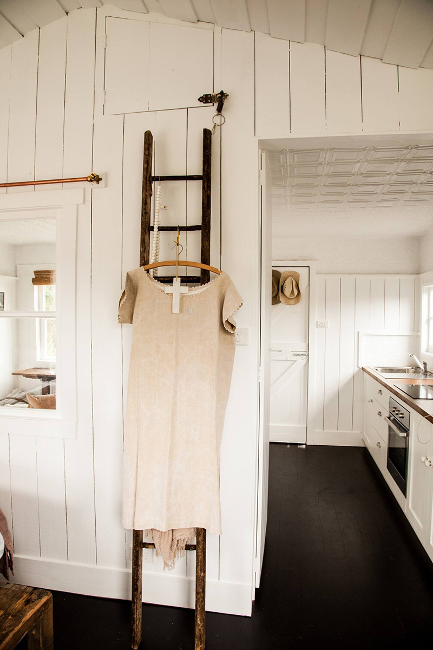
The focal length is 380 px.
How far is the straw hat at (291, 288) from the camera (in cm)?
400.0
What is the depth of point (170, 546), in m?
1.599
